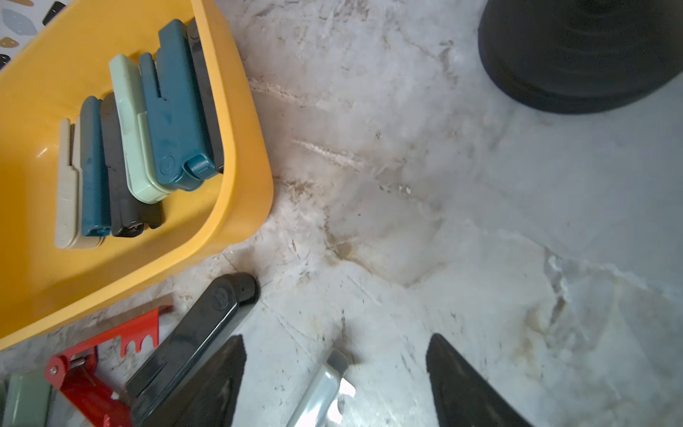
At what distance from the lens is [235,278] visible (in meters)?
0.184

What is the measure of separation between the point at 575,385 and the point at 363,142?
0.621 feet

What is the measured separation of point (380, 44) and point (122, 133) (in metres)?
0.246

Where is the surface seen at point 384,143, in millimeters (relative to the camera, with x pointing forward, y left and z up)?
(183, -37, 49)

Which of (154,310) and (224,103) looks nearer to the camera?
(224,103)

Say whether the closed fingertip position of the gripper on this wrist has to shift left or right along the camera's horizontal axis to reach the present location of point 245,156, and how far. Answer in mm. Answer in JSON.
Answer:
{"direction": "left", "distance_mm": 56}

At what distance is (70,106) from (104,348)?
25.6cm

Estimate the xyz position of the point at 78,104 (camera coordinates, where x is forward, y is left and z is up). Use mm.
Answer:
(275, 299, 115)

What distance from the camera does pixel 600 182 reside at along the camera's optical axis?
141 millimetres

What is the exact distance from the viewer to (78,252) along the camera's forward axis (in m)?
0.273

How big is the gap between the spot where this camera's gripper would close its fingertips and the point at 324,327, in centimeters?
9.1

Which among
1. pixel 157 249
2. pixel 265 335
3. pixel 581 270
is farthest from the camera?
pixel 157 249

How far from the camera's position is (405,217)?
172mm

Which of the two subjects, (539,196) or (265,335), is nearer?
(539,196)

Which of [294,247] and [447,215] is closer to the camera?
[447,215]

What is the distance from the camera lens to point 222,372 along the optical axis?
0.077 metres

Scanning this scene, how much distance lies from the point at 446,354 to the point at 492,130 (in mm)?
143

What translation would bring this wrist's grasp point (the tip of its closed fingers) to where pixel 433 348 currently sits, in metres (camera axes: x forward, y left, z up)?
(-0.004, -0.036, 0.002)

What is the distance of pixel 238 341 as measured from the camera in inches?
3.52

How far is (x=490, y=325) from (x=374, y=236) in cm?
8.9

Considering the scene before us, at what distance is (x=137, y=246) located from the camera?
24.6 centimetres

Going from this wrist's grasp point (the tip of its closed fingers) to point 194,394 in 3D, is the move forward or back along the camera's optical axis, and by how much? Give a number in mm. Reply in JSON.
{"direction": "back", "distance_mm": 30}

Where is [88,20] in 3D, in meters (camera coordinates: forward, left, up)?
(0.218, 0.227, 0.163)

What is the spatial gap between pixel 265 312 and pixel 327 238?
0.078 m

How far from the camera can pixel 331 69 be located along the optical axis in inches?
8.08

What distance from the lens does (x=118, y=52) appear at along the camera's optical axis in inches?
9.56

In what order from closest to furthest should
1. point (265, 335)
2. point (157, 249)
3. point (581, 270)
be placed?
point (581, 270), point (265, 335), point (157, 249)
